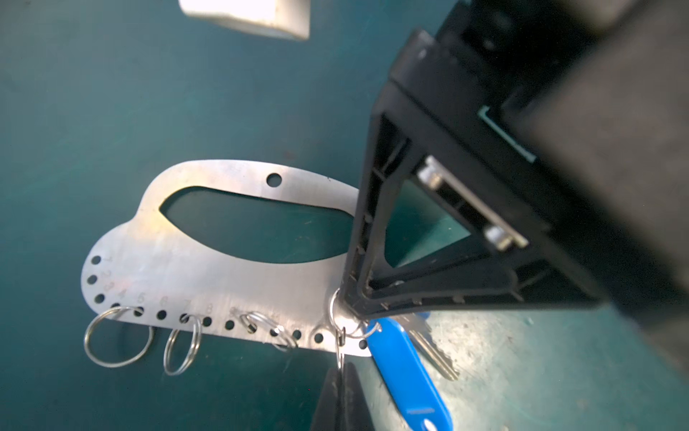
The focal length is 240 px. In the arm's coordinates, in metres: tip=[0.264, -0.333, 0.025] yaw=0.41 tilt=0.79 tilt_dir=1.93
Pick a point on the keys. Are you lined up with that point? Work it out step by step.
Keys: pixel (409, 370)
Going straight down, the gripper lands at: (335, 371)
Error right in the picture: about 0.032 m
Error up in the picture: about 0.000 m
Picture right, in the arm's axes = (cos(yaw), sin(yaw)) = (cos(0.41), sin(0.41)) = (0.917, 0.399)
Picture up, in the arm's axes = (-sin(yaw), cos(yaw)) = (-0.399, 0.917)
Move = error right * picture right + error up * picture up = 0.032 * (0.917, 0.399) + 0.000 * (-0.399, 0.917) = (0.029, 0.013) m
Goal = tip + move = (0.264, -0.333) + (0.029, 0.013) = (0.293, -0.320) m
Distance to move = sqrt(0.029^2 + 0.013^2) = 0.032 m
Lined up (within 0.02 m)? 0.032 >= 0.02, so no
